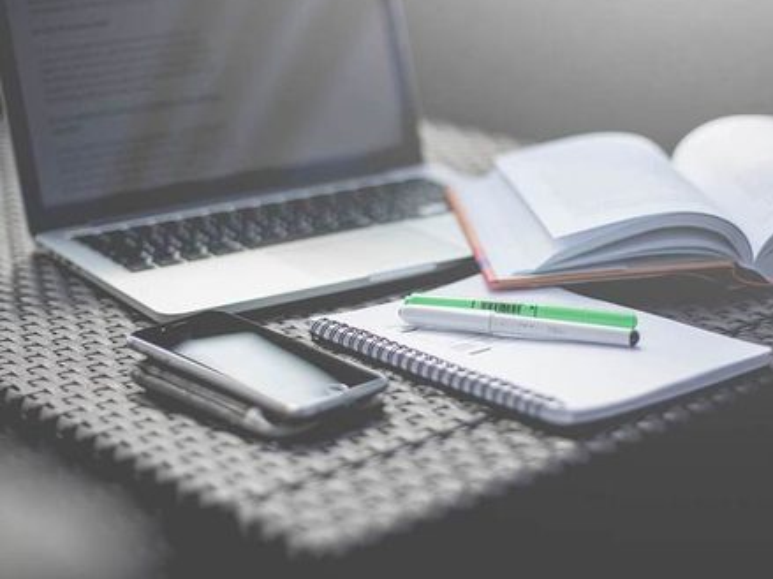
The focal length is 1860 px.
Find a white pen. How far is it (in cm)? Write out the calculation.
Location: (515, 326)
Edge pixels: (398, 314), (638, 338)
Size in pixels = sqrt((638 - 398)^2 + (338 - 314)^2) = 241 px
Real size: about 13.6 cm
Distance = focal length * real size / size in pixels = 1860 * 13.6 / 241 = 105.0 cm
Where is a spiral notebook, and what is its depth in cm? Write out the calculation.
Location: (546, 361)
Edge pixels: (314, 333), (765, 365)
Size in pixels = sqrt((765 - 314)^2 + (365 - 333)^2) = 452 px
Real size: about 24.6 cm
Distance = focal length * real size / size in pixels = 1860 * 24.6 / 452 = 101.2 cm
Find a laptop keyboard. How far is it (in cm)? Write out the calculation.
Location: (266, 224)
Edge pixels: (76, 238), (442, 196)
Size in pixels = sqrt((442 - 76)^2 + (238 - 196)^2) = 368 px
Real size: about 25.2 cm
Distance = focal length * real size / size in pixels = 1860 * 25.2 / 368 = 127.4 cm
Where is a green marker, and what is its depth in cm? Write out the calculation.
Location: (532, 310)
Edge pixels: (405, 298), (638, 321)
Size in pixels = sqrt((638 - 405)^2 + (321 - 298)^2) = 234 px
Real size: about 13.1 cm
Distance = focal length * real size / size in pixels = 1860 * 13.1 / 234 = 104.1 cm
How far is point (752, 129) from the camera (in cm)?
131.5
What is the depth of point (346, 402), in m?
0.97
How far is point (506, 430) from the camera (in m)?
0.97
